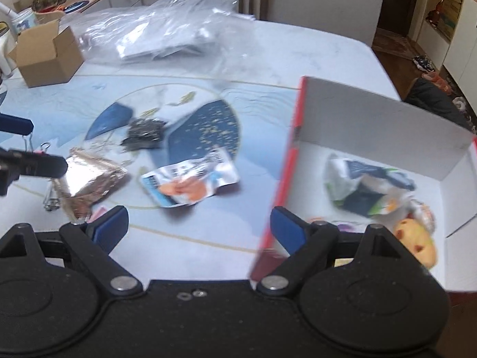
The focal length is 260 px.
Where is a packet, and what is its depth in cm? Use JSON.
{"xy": [185, 182], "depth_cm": 30.8}
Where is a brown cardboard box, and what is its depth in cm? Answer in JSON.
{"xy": [46, 57], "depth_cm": 46.1}
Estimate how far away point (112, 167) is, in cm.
31.8
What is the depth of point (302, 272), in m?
0.06
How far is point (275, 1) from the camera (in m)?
1.09
